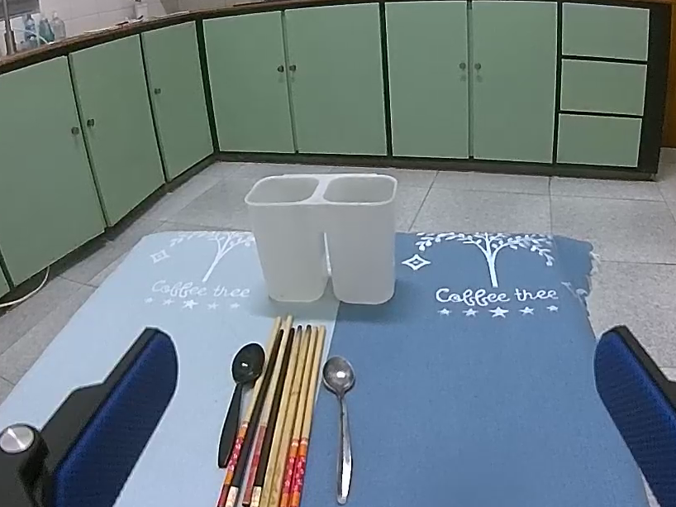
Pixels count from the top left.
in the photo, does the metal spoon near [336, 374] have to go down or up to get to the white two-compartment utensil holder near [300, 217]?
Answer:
up
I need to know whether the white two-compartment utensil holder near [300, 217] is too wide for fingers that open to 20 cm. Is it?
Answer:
no
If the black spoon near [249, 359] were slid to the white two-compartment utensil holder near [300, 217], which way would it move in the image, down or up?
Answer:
up
